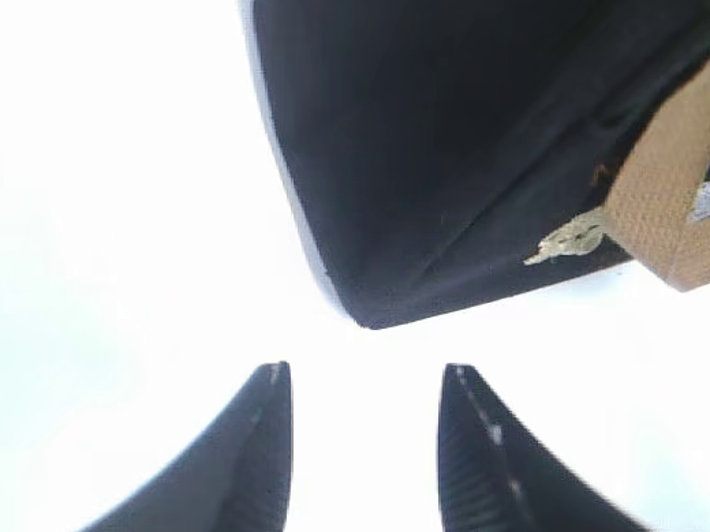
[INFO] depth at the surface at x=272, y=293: 10.6in
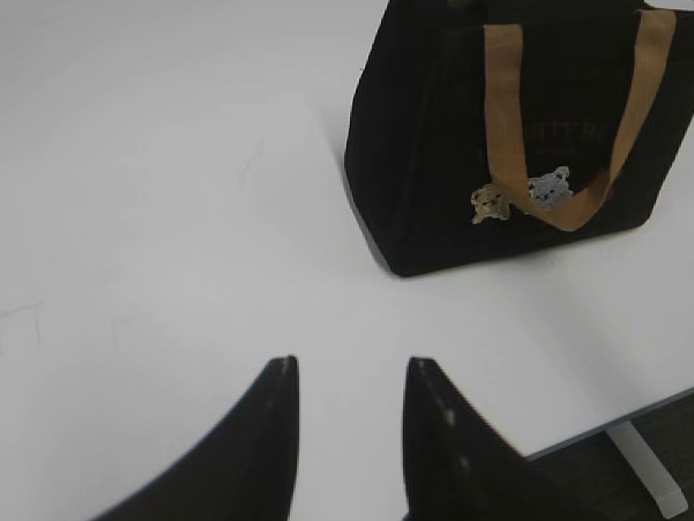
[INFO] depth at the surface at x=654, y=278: 17.5in
